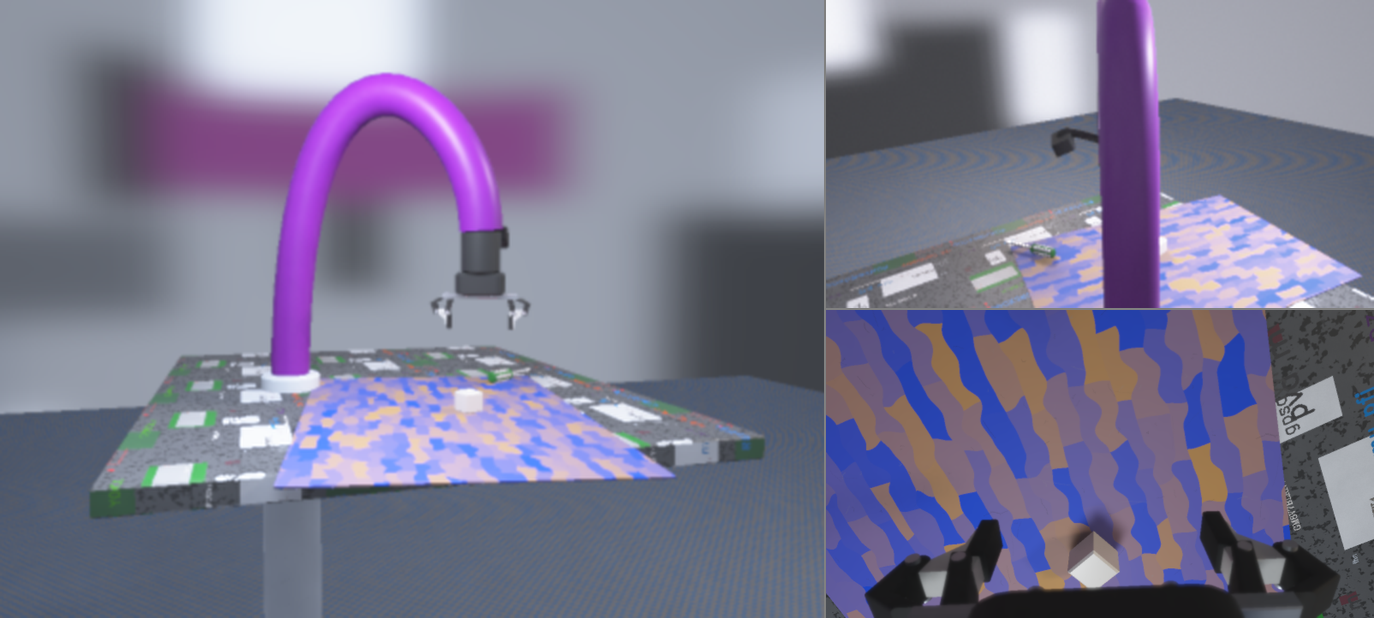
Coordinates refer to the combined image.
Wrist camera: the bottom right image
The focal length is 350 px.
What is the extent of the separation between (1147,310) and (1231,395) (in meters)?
0.075

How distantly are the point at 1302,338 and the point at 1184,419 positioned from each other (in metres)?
0.083

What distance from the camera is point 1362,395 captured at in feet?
0.730

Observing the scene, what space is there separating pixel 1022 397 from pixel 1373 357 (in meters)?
0.218

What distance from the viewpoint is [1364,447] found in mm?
236

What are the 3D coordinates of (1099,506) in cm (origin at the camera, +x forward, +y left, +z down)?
(24.9, 0.0, 3.0)

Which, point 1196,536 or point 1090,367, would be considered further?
point 1196,536

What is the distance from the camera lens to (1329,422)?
229 mm

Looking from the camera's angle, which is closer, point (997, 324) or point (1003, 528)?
point (997, 324)

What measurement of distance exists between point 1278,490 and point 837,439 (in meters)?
0.301

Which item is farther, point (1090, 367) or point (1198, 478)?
point (1198, 478)

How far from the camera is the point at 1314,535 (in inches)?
10.37

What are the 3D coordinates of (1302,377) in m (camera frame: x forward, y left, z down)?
(0.217, -0.127, -0.054)

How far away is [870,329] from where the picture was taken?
7.93 inches

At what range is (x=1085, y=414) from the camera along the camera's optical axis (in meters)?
0.223

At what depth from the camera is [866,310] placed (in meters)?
0.198

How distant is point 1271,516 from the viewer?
254 millimetres
